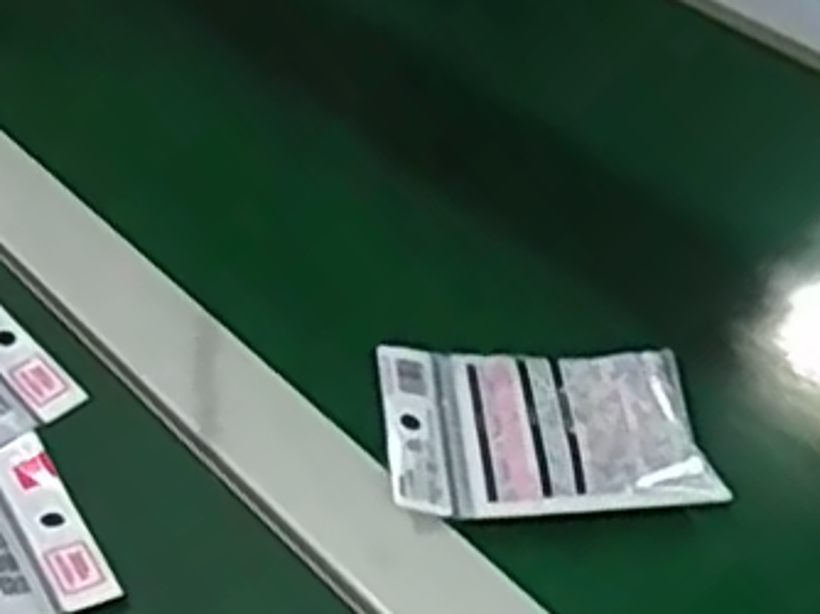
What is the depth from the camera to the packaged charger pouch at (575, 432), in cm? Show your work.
Edges: (390, 490), (730, 490)
Actual size across the view: about 14.6 cm
Size in the image = 730 - 390 = 340 px
Focal length: about 1450 px
Distance from the camera = focal length * actual size / size in the image = 1450 * 14.6 / 340 = 62.3 cm
